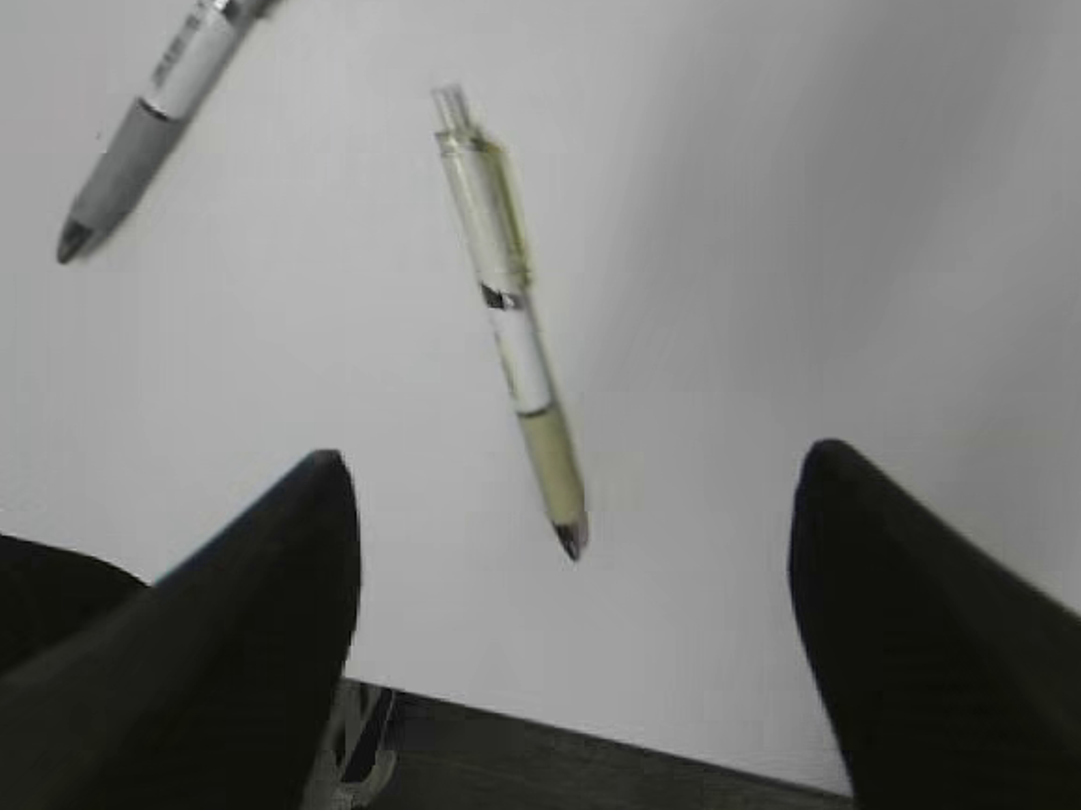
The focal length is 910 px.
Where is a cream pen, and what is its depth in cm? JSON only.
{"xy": [510, 316], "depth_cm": 25.8}
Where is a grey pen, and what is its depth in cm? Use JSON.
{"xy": [183, 73], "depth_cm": 23.3}
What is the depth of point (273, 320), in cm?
26.6
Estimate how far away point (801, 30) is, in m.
0.239
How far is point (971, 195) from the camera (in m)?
0.255
